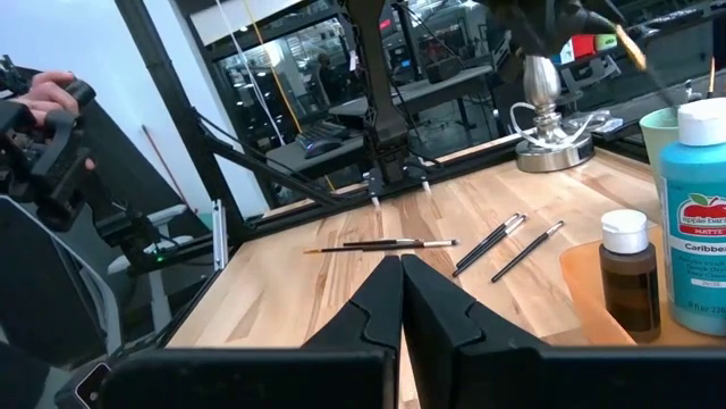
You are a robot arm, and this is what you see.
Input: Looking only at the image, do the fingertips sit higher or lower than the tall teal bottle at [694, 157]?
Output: lower
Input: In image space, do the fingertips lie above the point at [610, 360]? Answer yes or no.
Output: yes
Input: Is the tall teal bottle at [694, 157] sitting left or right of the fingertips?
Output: right
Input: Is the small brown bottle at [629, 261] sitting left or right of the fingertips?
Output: right
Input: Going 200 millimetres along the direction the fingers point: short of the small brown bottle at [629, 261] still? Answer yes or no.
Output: no
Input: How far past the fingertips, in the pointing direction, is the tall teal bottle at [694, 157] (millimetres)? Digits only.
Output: 123
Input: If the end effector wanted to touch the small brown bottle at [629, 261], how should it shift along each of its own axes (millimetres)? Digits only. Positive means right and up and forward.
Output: [165, -68, 124]
